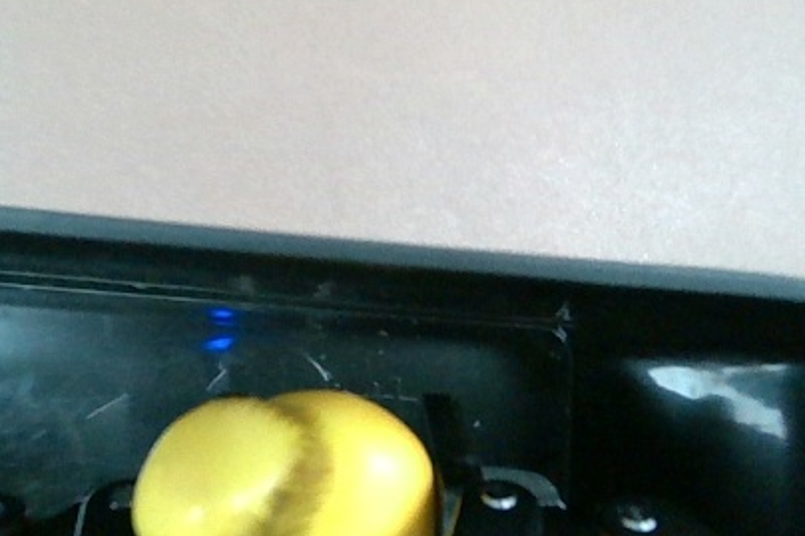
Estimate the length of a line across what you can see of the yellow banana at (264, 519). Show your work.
True size ≈ 4.4 cm
Endpoints: (132, 519), (437, 519)
Size in pixels = 437 − 132 = 305 px
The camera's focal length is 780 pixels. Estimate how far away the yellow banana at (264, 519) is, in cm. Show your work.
Depth = focal length × true size / size in pixels = 780 × 4.4 / 305 = 11.3 cm
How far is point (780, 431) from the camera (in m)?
0.139
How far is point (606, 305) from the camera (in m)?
0.173
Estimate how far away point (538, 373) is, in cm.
21.3
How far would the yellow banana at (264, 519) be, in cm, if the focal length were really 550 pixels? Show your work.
Depth = focal length × true size / size in pixels = 550 × 4.4 / 305 = 7.9 cm
